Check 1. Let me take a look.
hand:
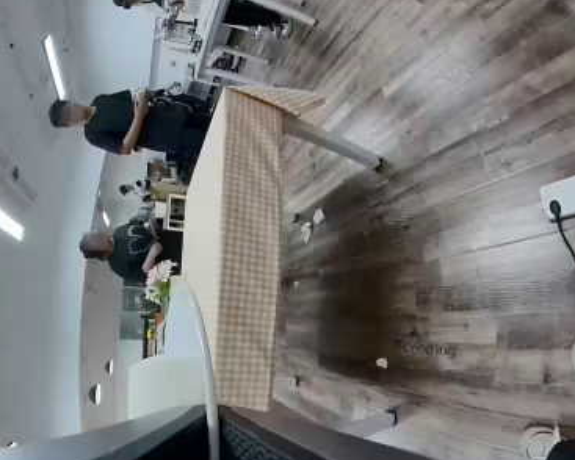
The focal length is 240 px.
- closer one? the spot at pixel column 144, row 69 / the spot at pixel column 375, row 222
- The spot at pixel column 375, row 222.
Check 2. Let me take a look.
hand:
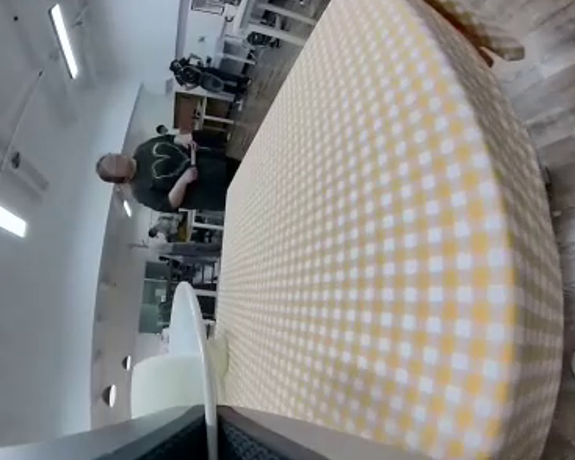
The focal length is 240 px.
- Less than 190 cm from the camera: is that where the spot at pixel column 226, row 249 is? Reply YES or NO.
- YES.
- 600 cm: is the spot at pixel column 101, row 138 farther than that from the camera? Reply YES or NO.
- NO.
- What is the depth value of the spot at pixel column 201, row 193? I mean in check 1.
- 92.4 cm.
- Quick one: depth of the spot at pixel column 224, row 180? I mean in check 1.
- 64.0 cm.
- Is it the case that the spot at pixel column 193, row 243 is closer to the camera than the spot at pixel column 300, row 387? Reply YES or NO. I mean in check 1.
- YES.
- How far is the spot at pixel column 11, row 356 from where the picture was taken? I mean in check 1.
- 172.3 cm.
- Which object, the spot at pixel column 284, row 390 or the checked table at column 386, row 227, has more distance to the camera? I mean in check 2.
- The spot at pixel column 284, row 390.
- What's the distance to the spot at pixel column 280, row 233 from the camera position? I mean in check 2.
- 40.5 cm.
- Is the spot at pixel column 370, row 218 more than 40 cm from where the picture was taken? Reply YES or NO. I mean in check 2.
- NO.
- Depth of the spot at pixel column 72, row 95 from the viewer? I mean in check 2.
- 298.1 cm.
